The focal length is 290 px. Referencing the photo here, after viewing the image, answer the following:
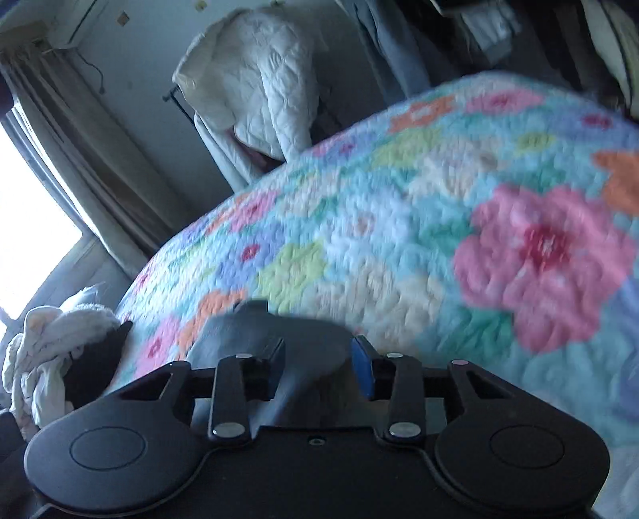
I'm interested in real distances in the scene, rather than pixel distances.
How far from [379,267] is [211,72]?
1.03 metres

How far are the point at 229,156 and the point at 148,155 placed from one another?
0.77m

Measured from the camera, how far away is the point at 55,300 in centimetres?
103.6

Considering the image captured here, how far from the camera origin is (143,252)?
1320 mm

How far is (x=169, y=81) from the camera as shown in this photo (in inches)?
47.35

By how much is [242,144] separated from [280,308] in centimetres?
96.1

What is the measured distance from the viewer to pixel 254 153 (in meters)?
1.13

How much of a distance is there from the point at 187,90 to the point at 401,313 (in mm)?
1072

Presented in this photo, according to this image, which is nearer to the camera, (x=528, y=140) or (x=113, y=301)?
(x=528, y=140)

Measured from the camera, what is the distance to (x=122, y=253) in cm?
122.6

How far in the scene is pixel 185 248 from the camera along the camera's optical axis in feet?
2.88

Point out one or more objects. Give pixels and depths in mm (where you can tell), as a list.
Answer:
- sweatshirt [279,331]
- white quilted jacket [255,92]: 945 mm

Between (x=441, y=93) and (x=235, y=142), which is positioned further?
(x=235, y=142)

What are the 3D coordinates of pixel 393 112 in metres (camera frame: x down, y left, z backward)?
(-0.428, -0.206, -0.679)

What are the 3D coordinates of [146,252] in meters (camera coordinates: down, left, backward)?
(-0.126, 0.826, -1.330)

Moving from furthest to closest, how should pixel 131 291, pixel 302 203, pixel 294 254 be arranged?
pixel 131 291, pixel 302 203, pixel 294 254

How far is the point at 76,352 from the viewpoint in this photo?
571mm

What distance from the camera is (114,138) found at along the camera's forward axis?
1298 millimetres
